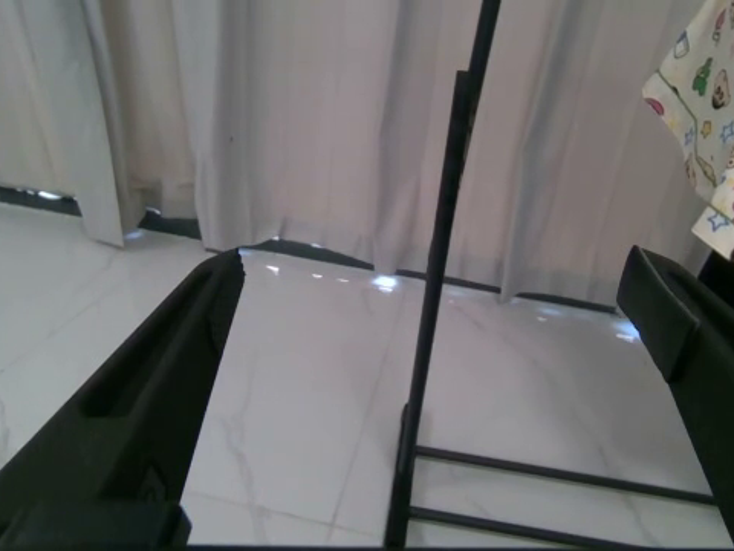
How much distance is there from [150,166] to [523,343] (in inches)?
51.58

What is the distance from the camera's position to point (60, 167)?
5.419 feet

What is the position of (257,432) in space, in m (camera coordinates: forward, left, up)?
(1.049, 0.226, -0.330)

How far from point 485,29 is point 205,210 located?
1236 millimetres

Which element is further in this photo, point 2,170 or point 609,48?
point 2,170

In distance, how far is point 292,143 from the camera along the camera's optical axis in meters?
1.53

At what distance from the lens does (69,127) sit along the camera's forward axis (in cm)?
147.1

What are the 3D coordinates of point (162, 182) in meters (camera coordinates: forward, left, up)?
(1.700, 0.681, 0.309)

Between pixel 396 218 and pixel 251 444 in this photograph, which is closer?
pixel 251 444

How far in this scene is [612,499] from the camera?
3.140 feet

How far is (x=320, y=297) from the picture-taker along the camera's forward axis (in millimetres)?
1503

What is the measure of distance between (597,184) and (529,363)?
1.843 feet

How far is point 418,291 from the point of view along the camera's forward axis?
1.57 meters

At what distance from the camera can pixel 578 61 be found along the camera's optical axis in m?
1.25

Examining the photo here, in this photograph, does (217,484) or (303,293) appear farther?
(303,293)

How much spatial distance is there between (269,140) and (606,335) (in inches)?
46.62

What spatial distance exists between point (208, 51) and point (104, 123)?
390mm

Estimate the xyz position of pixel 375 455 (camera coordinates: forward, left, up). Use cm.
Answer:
(102.0, -2.0, -37.2)

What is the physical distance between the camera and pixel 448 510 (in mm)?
919

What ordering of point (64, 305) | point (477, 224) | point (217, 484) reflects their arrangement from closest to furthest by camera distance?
point (217, 484) < point (64, 305) < point (477, 224)

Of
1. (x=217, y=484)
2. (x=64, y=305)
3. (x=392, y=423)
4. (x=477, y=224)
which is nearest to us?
(x=217, y=484)

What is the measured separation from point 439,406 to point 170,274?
898 mm

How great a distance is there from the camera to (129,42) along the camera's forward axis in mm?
1441
